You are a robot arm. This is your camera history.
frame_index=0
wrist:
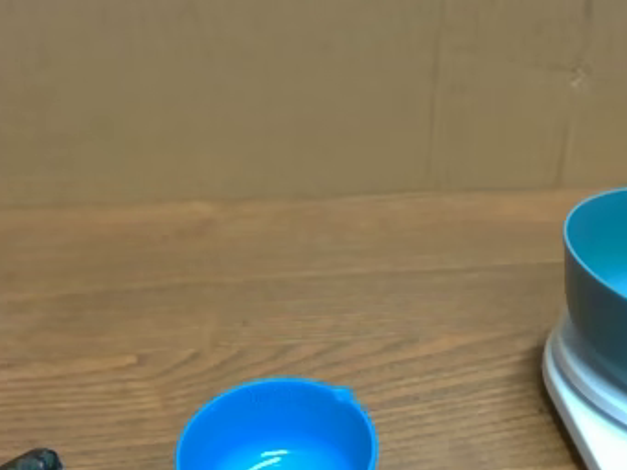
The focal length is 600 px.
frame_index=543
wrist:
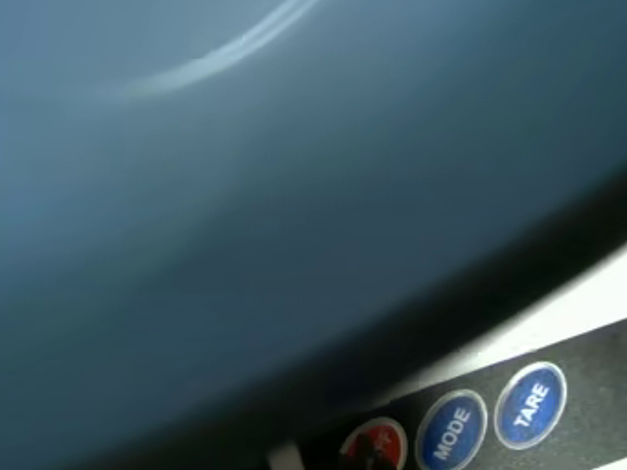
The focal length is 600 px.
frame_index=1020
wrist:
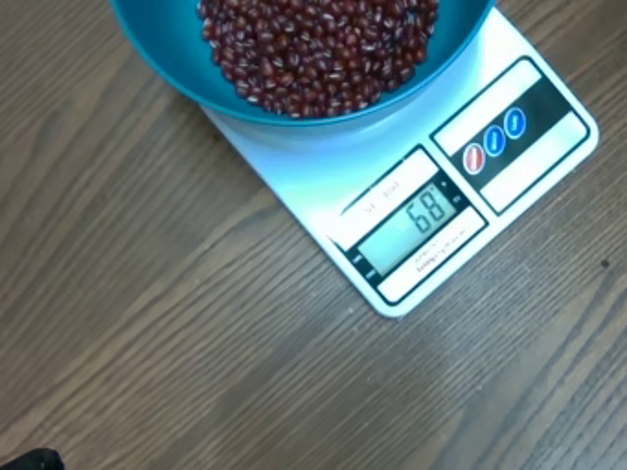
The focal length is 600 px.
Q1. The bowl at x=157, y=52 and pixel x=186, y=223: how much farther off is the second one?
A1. Approximately 8.1 centimeters

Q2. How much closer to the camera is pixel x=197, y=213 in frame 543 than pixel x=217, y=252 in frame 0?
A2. 41.6 centimeters

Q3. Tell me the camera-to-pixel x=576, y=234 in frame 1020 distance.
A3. Approximately 31.5 centimeters

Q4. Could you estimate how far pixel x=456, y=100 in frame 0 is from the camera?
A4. Approximately 59.5 centimeters

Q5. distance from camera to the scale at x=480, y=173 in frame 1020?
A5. Approximately 31.0 centimeters

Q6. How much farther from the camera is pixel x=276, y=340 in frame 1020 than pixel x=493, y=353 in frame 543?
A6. 23.1 centimeters

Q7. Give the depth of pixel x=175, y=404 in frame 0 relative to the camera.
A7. Approximately 35.6 centimeters

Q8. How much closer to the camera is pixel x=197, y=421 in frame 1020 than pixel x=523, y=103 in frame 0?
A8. 27.2 centimeters

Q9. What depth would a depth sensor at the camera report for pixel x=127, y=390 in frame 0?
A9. Approximately 36.8 centimeters

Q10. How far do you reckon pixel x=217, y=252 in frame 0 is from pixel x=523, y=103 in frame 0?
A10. Approximately 33.9 centimeters

